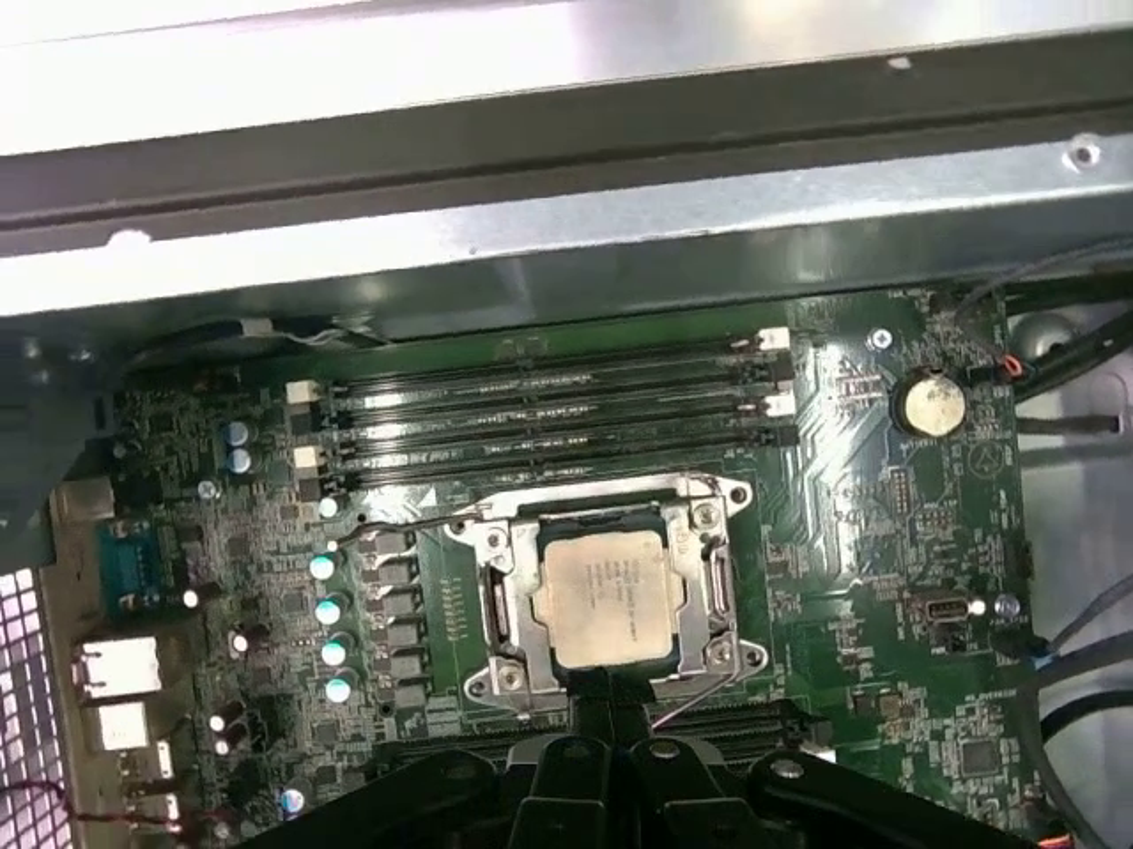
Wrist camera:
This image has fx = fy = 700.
Q: will need to grip the round coin battery @ x=923, y=404, how wide is it
A: 0.024 metres
Q: How far apart, point to point, are the cpu @ x=609, y=596 and the green motherboard @ x=852, y=582?
A: 0.085 metres
